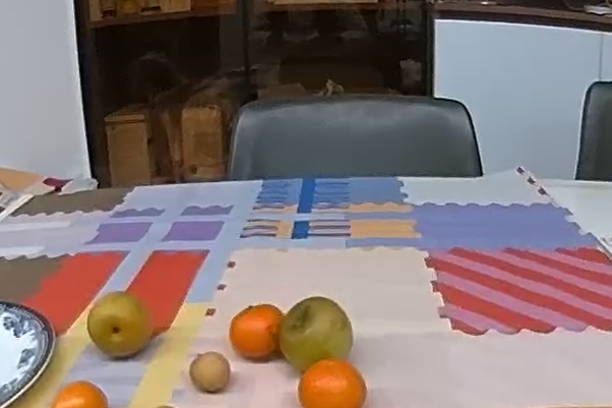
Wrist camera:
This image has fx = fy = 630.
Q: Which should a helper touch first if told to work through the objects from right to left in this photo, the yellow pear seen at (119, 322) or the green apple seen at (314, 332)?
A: the green apple
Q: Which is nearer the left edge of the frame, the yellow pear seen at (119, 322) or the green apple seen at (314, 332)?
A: the yellow pear
